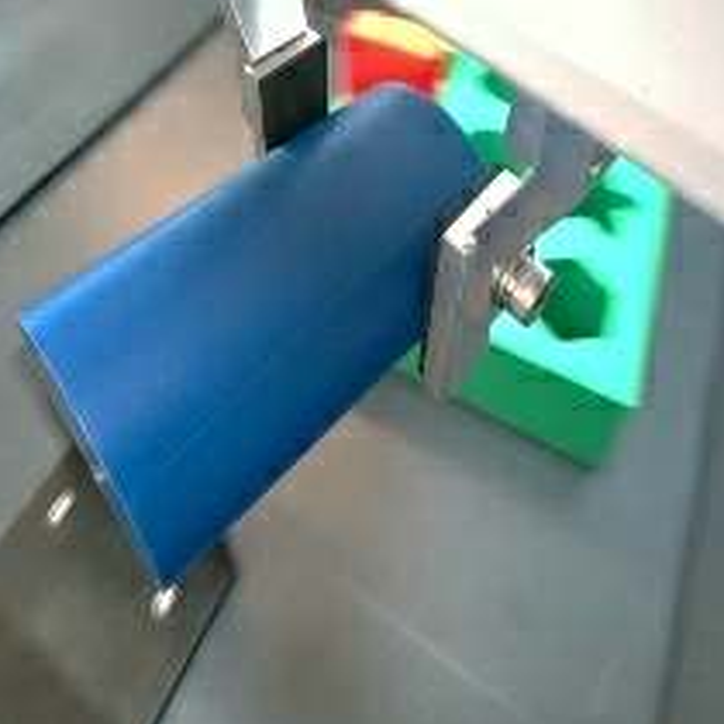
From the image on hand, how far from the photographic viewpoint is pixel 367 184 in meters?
0.118

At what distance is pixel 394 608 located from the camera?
0.279m

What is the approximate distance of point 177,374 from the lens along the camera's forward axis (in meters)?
0.093

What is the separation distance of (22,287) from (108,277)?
34.1 cm

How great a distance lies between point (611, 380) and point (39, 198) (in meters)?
0.427

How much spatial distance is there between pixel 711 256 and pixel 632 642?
0.245 metres

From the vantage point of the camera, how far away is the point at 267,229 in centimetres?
10.7

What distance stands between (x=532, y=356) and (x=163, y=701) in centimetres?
22.9

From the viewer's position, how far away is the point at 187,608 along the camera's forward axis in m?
0.267

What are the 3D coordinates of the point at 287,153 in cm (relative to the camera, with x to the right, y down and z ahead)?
(-1.7, -3.5, 12.1)

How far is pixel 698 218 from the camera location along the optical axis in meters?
0.427

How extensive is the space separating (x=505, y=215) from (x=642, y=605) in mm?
245

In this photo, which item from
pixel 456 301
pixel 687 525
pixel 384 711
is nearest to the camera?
pixel 456 301

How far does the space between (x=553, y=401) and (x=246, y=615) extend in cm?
18.8

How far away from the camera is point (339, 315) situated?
108 mm

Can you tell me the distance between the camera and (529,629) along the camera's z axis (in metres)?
0.276

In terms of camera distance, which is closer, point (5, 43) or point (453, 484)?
point (453, 484)

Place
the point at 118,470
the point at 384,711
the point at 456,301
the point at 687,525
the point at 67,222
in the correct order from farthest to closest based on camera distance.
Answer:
the point at 67,222 → the point at 687,525 → the point at 384,711 → the point at 456,301 → the point at 118,470

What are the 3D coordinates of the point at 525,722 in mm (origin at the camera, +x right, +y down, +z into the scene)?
(78, 129, 255)

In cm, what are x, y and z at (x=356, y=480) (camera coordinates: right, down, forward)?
(-0.3, 5.2, 31.3)

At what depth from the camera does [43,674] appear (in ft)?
0.802

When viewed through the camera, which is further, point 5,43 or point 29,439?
point 5,43

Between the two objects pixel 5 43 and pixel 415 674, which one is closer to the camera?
pixel 415 674
